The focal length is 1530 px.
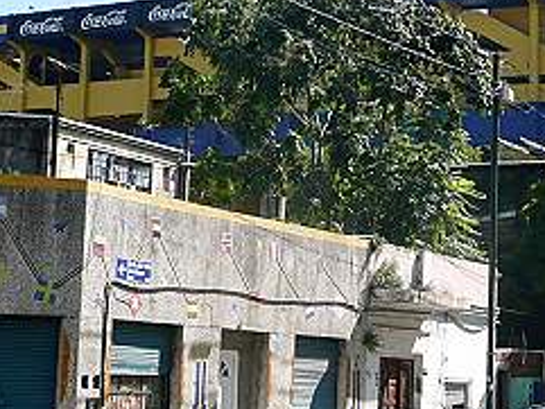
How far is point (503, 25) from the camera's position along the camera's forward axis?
2825 inches

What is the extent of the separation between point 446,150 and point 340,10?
5078 mm

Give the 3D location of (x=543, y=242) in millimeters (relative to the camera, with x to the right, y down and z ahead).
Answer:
(7415, 1057, 41470)

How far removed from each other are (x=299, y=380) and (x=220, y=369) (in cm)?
257

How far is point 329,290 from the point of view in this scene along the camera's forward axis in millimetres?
29740

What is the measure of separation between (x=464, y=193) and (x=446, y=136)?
198 centimetres

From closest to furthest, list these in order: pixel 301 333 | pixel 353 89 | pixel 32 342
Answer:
pixel 32 342, pixel 301 333, pixel 353 89

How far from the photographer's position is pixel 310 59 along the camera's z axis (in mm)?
42365

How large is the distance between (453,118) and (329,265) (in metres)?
14.8

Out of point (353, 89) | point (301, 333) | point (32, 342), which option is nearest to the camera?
point (32, 342)

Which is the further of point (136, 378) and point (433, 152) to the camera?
point (433, 152)

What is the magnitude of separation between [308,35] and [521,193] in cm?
1085

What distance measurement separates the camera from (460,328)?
35.1 meters

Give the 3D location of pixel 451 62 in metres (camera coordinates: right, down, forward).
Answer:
(5.16, -4.12, 43.86)

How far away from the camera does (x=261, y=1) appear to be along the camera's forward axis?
4317 cm

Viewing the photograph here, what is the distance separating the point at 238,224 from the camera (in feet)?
87.5

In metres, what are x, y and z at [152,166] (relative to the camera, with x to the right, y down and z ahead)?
(-3.26, -1.05, 41.96)

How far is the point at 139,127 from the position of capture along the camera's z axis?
7741 centimetres

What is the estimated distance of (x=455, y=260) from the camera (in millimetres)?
35283

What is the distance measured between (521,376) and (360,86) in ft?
30.4

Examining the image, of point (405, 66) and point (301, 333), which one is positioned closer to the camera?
point (301, 333)

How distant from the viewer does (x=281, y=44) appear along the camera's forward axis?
42243mm
